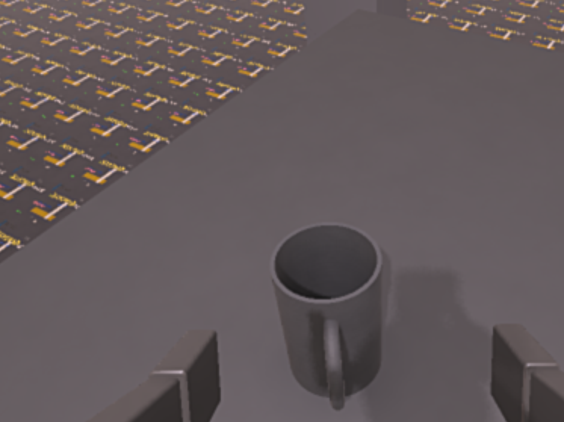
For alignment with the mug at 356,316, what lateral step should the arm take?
1 millimeter right.

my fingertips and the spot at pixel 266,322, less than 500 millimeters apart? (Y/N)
Y.

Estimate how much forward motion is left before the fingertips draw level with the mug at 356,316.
200 millimeters.

